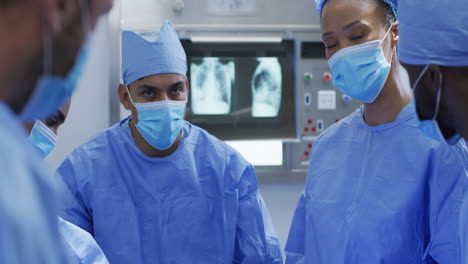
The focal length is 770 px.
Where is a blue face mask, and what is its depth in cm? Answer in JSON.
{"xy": [54, 90], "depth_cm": 133.8}
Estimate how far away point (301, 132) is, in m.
3.134
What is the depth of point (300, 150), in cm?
314.3
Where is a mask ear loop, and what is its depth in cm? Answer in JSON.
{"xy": [438, 96], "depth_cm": 163.5}
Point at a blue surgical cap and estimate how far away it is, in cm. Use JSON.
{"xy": [152, 55], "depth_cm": 233.6}
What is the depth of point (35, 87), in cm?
131.9
